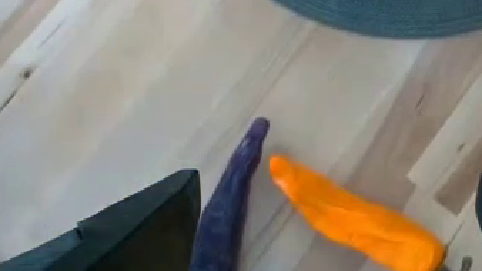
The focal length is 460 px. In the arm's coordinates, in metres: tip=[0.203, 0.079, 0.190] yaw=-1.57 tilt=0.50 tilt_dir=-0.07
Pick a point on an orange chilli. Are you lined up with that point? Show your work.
Orange chilli: at (355, 218)
Spot straight below the gripper: (314, 189)
Offset right in the image ≈ 0.026 m
Offset up in the image ≈ -0.018 m
Image right, in the arm's axes = (cos(yaw), sin(yaw)) = (cos(-1.57), sin(-1.57)) = (0.001, -1.000)
Image up, in the arm's axes = (-sin(yaw), cos(yaw)) = (1.000, 0.001)
Move = offset right · image right + offset up · image up = 0.026 · (0.001, -1.000) + (-0.018) · (1.000, 0.001) = (-0.018, -0.026) m
New position = tip + move = (0.203, 0.079) + (-0.018, -0.026) = (0.185, 0.053) m
Length of the move = √((-0.018)² + (-0.026)²) = 0.032 m
Lined up (within 0.02 m)? 0.032 ≥ 0.02, so no
